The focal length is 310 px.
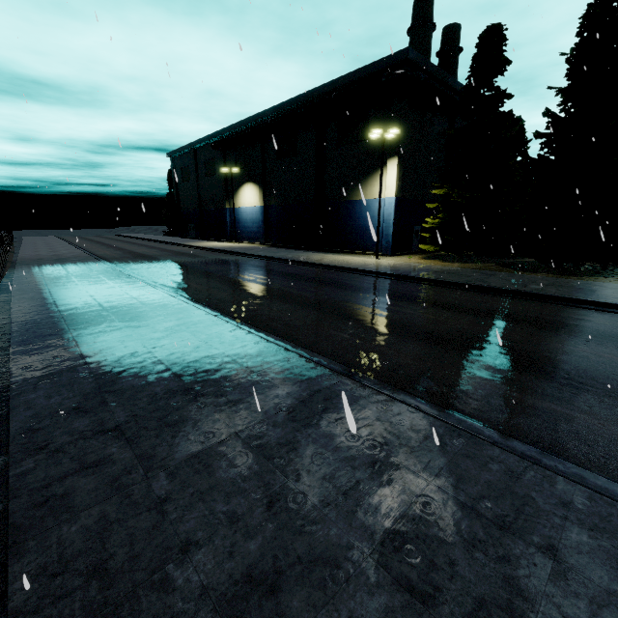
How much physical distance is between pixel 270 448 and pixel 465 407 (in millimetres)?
3703

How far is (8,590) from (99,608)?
2.90 ft

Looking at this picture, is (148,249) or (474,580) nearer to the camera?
(474,580)

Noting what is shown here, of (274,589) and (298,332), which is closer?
(274,589)

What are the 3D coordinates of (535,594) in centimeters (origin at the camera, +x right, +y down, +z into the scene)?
(191, 241, 261)

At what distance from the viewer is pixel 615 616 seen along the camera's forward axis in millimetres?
2463

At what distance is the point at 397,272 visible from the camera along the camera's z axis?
740 inches

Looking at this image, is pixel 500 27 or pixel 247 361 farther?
pixel 500 27

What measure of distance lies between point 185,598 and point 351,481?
197 centimetres

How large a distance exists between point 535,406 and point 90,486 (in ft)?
23.3

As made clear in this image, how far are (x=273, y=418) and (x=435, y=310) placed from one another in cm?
891

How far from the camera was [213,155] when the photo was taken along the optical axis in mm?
49188

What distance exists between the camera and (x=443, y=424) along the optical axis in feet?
15.7

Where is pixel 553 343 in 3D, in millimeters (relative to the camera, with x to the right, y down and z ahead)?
(6839, 958, 8633)

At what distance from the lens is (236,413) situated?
5078 millimetres

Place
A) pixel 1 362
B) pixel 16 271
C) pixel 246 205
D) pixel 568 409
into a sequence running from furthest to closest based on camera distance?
pixel 246 205
pixel 16 271
pixel 1 362
pixel 568 409

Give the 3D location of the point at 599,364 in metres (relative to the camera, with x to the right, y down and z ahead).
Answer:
(6.91, 1.32, 7.36)

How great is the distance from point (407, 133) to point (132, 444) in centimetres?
3097

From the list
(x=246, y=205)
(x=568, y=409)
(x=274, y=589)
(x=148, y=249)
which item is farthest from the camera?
(x=246, y=205)

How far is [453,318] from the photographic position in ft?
35.7

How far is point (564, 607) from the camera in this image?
8.27 ft

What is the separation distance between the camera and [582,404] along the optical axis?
577 cm

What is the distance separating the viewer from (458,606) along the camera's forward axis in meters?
2.53
